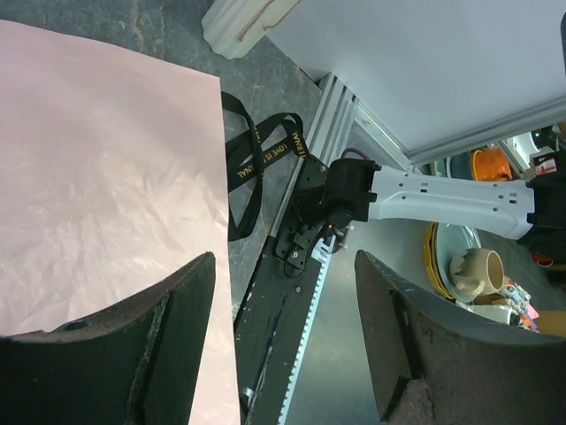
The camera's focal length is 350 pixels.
Of point 225,383 and point 72,285, the camera is closer to point 72,285.
Of point 67,131 and point 443,220, the camera is closer to point 67,131.
Of point 71,95 and point 238,320, the camera is closer to point 71,95.
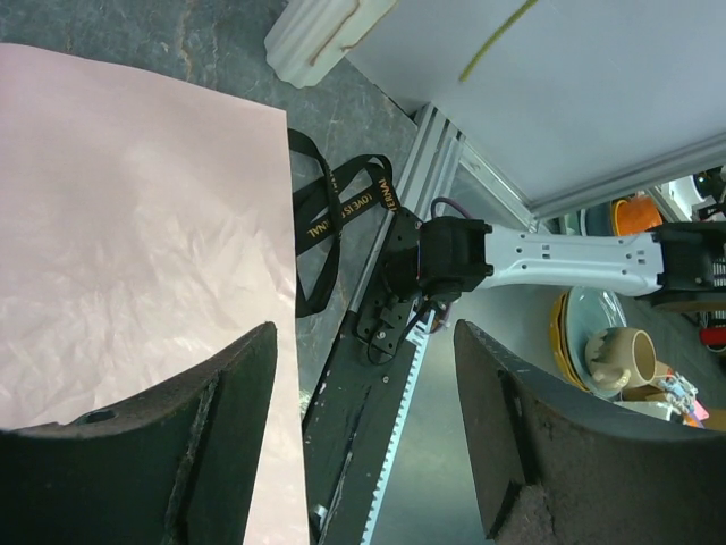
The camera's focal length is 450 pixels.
Of point 469,119 and point 648,254, the camera is closer to point 648,254.
Of point 111,199 and point 665,403, the camera is closer to point 111,199.
Of point 440,378 and point 252,335, the camera is closer to point 252,335.
